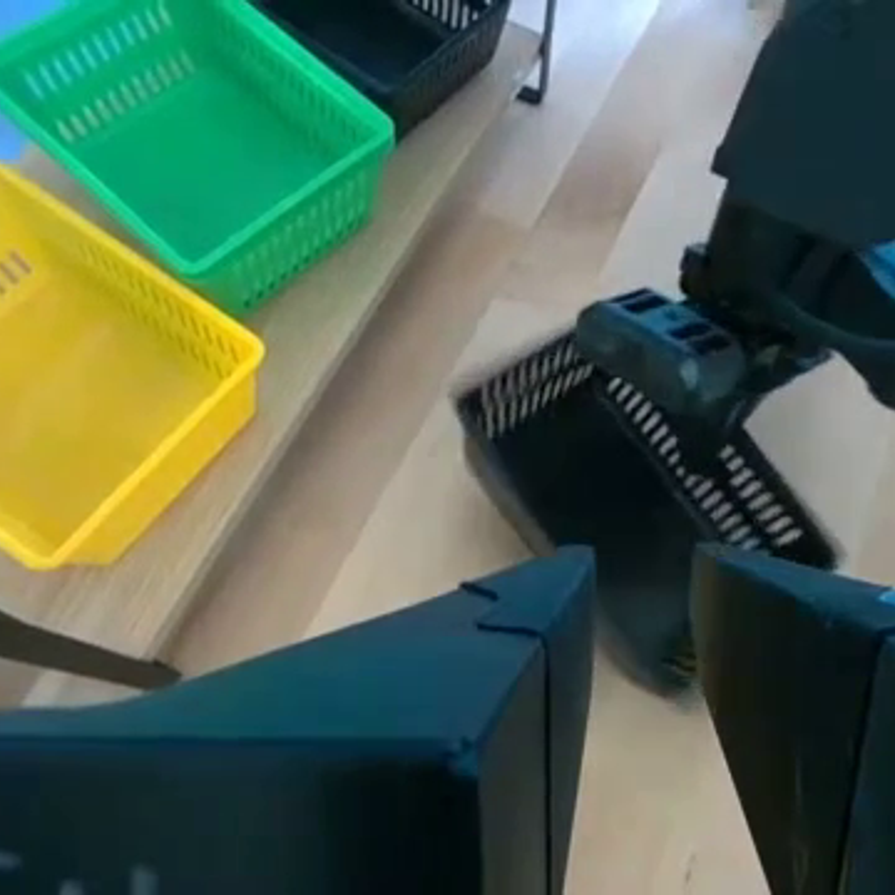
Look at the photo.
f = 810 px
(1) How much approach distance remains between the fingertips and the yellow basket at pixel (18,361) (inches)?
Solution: 10.3 in
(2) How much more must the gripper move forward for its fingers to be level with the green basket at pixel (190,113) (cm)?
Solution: 35.6 cm
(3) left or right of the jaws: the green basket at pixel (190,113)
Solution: left
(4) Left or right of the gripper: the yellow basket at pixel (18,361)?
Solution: left
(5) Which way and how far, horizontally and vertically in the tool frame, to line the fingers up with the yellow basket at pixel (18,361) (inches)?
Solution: 10.3 in to the left and 1.1 in down
